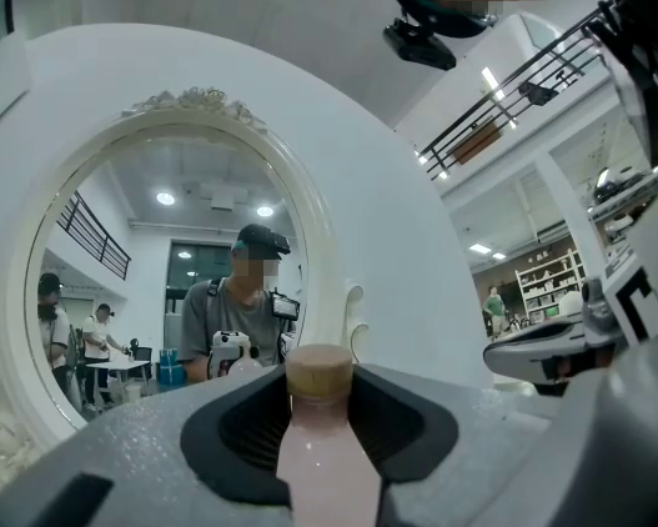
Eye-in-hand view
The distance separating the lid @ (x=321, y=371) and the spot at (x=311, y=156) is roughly 0.44 meters.
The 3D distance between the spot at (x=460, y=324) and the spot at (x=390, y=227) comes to 0.40 meters.
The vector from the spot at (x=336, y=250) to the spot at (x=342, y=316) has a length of 0.11 meters.
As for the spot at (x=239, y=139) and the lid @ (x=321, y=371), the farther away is the spot at (x=239, y=139).
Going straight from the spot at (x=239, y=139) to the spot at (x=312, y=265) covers 0.31 meters.
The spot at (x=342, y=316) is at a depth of 0.27 meters.
